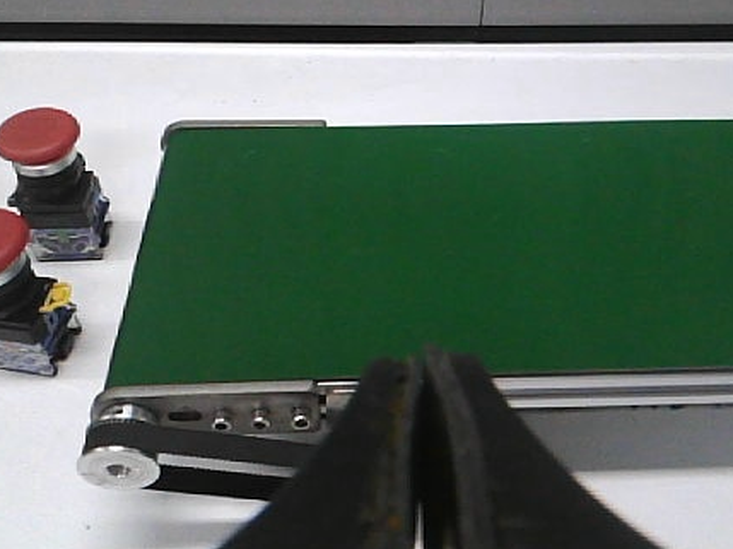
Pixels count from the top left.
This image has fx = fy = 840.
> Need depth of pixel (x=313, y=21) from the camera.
~57.8 cm
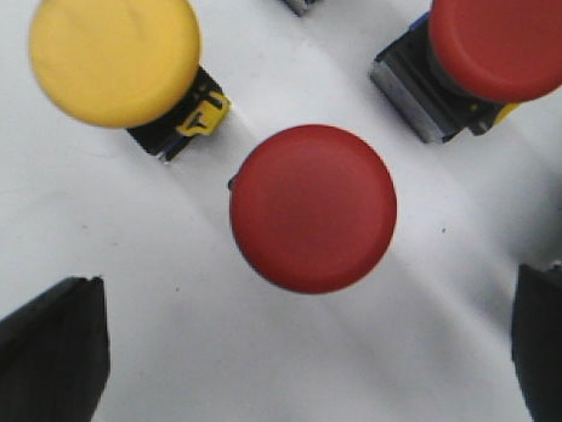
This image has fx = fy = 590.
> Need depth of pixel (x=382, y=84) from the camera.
~20.1 cm
